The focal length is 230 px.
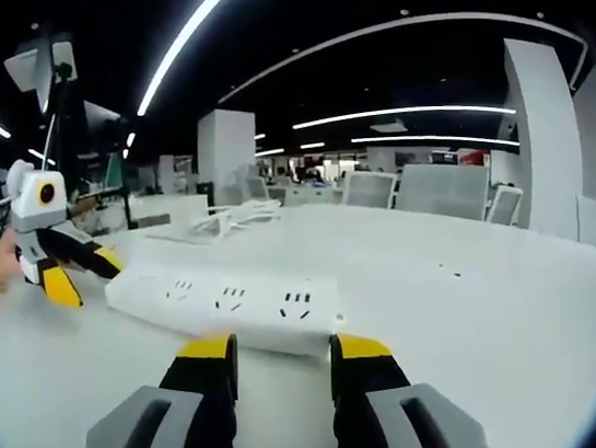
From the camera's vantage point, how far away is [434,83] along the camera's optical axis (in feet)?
9.266

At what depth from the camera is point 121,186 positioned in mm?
1337

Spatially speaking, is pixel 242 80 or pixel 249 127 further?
pixel 249 127

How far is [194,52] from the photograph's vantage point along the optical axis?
7.708ft

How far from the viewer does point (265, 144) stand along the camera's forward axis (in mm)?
5256

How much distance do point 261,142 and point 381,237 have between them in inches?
210.12

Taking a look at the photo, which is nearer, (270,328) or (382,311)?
(270,328)

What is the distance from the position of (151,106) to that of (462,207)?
5342mm

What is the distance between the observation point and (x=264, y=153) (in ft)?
17.344

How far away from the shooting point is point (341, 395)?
6.6 cm

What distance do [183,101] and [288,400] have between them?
5.167 metres

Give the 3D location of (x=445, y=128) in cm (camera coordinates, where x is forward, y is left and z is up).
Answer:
(384.9, -311.5, 203.0)

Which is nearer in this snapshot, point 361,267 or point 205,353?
point 205,353

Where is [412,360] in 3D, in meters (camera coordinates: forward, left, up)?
(0.114, -0.074, -0.085)

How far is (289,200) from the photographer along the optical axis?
10.429 ft

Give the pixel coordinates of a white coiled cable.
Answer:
(232, 218)

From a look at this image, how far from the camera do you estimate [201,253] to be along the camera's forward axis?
333 mm

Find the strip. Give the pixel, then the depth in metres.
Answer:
(226,298), 0.154 metres

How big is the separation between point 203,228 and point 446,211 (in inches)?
34.72
